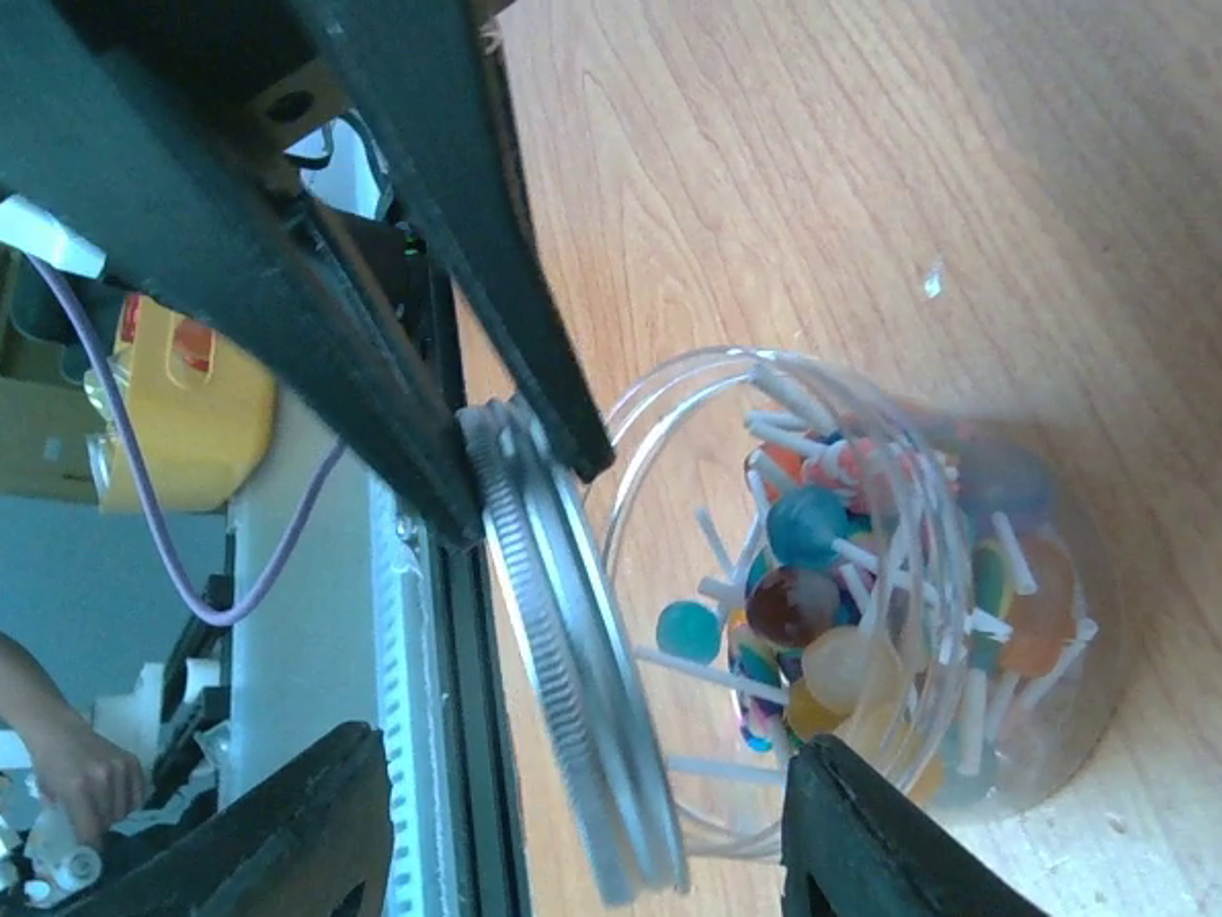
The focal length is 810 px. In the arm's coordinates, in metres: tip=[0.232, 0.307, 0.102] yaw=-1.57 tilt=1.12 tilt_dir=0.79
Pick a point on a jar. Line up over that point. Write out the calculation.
Jar: pixel (841, 559)
Going straight down, the gripper lands at: (594, 775)
Offset right in the picture ≈ 0.007 m
Offset up in the picture ≈ 0.029 m
Picture right, in the arm's axes = (cos(yaw), sin(yaw)) = (cos(-1.57), sin(-1.57)) = (0.001, -1.000)
Picture up, in the arm's axes = (-sin(yaw), cos(yaw)) = (1.000, 0.001)
Move = offset right * picture right + offset up * picture up = 0.007 * (0.001, -1.000) + 0.029 * (1.000, 0.001) = (0.029, -0.007) m
Target = tip + move = (0.232, 0.307) + (0.029, -0.007) = (0.261, 0.300) m
Length of the move = sqrt(0.029^2 + (-0.007)^2) = 0.030 m
Lined up to begin with (within 0.02 m)? 0.030 >= 0.02, so no
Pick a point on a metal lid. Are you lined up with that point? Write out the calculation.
Metal lid: pixel (573, 641)
Going straight down, the gripper lands at: (594, 775)
Offset right in the picture ≈ 0.004 m
Offset up in the picture ≈ 0.015 m
Picture right, in the arm's axes = (cos(yaw), sin(yaw)) = (cos(-1.57), sin(-1.57)) = (0.001, -1.000)
Picture up, in the arm's axes = (-sin(yaw), cos(yaw)) = (1.000, 0.001)
Move = offset right * picture right + offset up * picture up = 0.004 * (0.001, -1.000) + 0.015 * (1.000, 0.001) = (0.015, -0.004) m
Target = tip + move = (0.232, 0.307) + (0.015, -0.004) = (0.247, 0.303) m
Length of the move = sqrt(0.015^2 + (-0.004)^2) = 0.016 m
Lined up (within 0.02 m)? 0.016 < 0.02, so yes
